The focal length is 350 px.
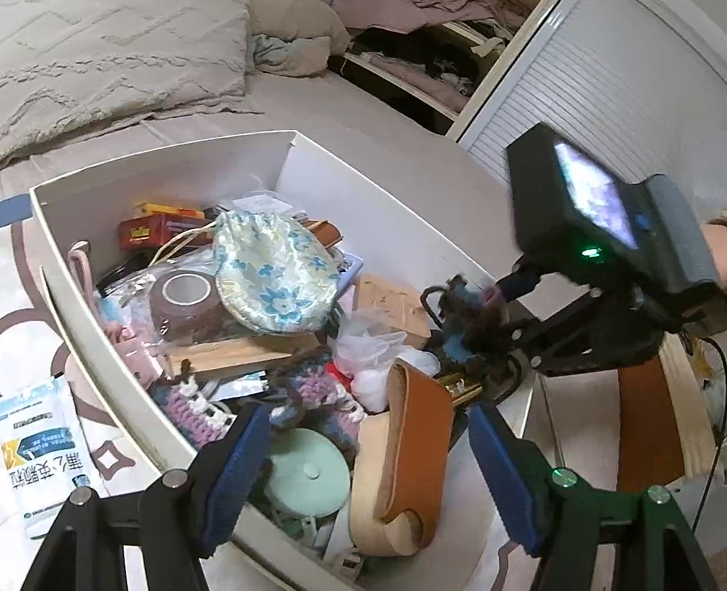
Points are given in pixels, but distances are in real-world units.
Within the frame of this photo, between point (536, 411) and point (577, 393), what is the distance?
4.89 inches

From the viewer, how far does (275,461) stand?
15.2 centimetres

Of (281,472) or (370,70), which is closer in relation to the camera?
(281,472)

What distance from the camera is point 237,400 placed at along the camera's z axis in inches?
7.48

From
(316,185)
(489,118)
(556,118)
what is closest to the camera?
(316,185)

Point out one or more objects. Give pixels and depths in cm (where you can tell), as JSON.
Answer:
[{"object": "white sachet", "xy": [41, 450]}, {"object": "floral pouch", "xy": [272, 273], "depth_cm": 21.1}, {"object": "white box", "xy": [382, 199], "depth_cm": 31.3}, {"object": "tan leather case", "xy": [410, 439], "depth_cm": 17.8}, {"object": "mint lid", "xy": [307, 476], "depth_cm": 15.7}, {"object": "tape roll", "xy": [186, 296], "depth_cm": 18.4}]

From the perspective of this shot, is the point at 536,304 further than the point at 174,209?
Yes

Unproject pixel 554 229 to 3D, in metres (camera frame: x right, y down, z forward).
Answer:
(0.072, -0.026, 0.118)

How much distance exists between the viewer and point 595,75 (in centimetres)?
67.5

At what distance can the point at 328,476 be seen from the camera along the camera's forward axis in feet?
0.538

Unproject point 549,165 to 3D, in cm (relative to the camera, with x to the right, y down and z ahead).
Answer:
(8.2, -5.9, 13.4)

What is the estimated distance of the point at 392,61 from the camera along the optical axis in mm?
1026

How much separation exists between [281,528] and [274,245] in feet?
0.568

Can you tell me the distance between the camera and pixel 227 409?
0.585 feet

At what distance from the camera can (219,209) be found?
297 mm

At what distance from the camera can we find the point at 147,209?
0.738 feet

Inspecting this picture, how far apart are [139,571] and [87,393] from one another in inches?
4.79

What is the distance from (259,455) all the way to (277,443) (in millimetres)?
67
